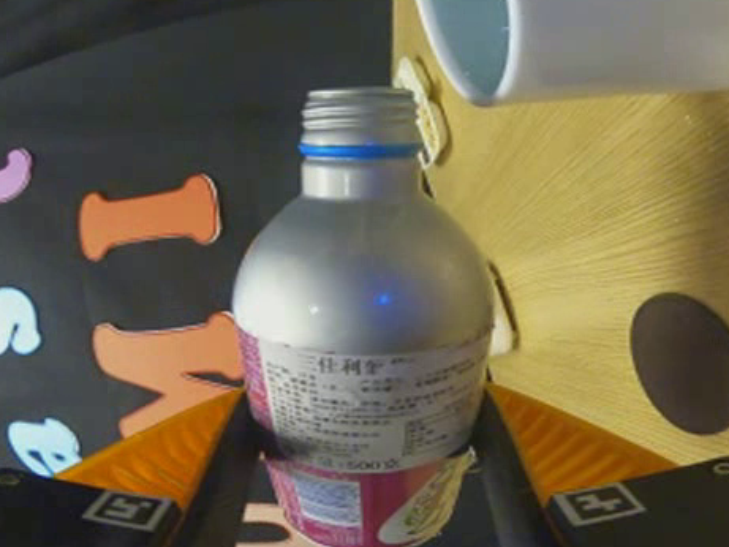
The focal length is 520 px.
How far does the bottle at (x=362, y=334) sit from the point at (x=103, y=207)?
Answer: 1.008 metres
How far does the point at (x=342, y=394) sit from the point at (x=392, y=365)?
Answer: 0.013 metres
How far does the point at (x=392, y=419) sit from the point at (x=528, y=517)?
Answer: 0.039 metres
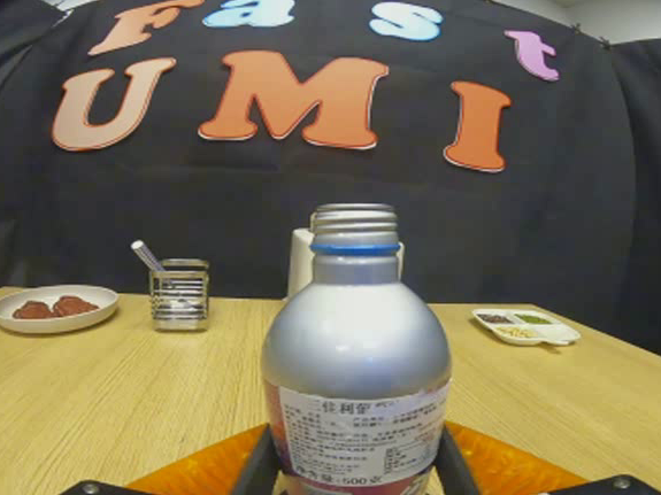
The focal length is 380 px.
How far does the silver metal bottle at (x=355, y=376) sit from the point at (x=306, y=209)?
Answer: 0.758 metres
How far does the point at (x=225, y=264) sit from the point at (x=439, y=277)?
Answer: 0.507 metres
How far does the point at (x=133, y=430) sit from the orange mat at (x=520, y=468)?
Answer: 0.279 metres
